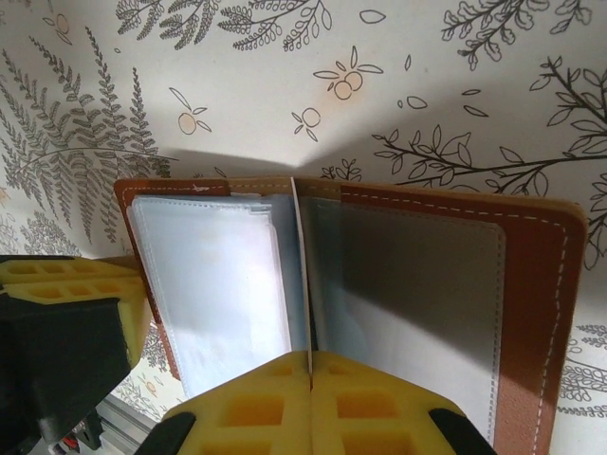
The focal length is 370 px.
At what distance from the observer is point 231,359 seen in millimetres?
149

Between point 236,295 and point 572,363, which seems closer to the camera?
point 572,363

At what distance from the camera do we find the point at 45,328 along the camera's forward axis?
0.411 feet

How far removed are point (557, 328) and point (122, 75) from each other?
0.545 ft

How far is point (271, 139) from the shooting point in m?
0.12

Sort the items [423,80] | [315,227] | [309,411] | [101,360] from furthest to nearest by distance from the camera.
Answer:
1. [101,360]
2. [315,227]
3. [423,80]
4. [309,411]

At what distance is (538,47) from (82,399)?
0.18 meters

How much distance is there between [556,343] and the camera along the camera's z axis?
0.300 ft

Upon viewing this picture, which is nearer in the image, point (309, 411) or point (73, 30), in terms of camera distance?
point (309, 411)

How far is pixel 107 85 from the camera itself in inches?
5.89

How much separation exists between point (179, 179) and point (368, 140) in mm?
78

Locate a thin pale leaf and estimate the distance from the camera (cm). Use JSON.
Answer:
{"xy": [302, 271], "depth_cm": 12.0}

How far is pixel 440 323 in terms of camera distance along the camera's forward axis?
10.5 centimetres

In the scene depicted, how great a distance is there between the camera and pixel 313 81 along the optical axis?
0.342 feet

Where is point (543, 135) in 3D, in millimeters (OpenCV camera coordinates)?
(53, -20, 81)

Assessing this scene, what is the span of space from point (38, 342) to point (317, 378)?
106mm

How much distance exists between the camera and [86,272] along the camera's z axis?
0.17 meters

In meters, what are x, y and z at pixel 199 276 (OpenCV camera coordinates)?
(-0.040, 0.018, 0.138)
